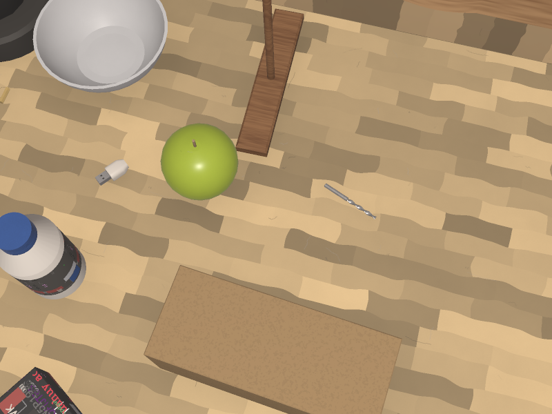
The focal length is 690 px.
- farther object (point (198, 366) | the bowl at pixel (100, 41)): bowl at pixel (100, 41)
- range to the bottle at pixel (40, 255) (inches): 21.0
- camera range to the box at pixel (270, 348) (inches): 20.4
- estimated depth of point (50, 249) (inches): 21.3
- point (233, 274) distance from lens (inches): 24.2
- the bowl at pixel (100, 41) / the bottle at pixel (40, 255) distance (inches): 10.4
